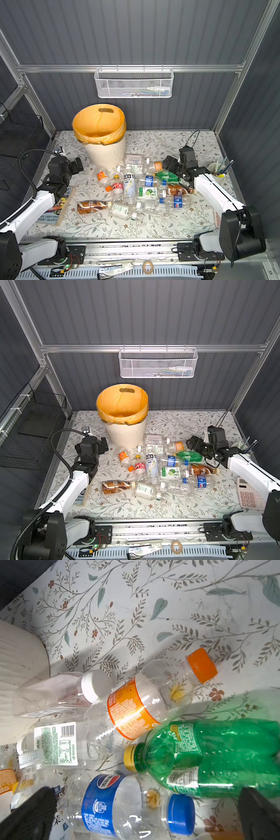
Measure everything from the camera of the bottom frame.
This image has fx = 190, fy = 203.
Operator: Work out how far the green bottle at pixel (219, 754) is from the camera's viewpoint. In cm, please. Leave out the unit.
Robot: 17.1
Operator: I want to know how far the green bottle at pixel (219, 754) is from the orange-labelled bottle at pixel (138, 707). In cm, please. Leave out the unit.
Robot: 8.7
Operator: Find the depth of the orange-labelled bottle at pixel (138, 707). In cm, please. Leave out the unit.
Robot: 19.8
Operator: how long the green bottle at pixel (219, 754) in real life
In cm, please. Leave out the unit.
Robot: 14.4
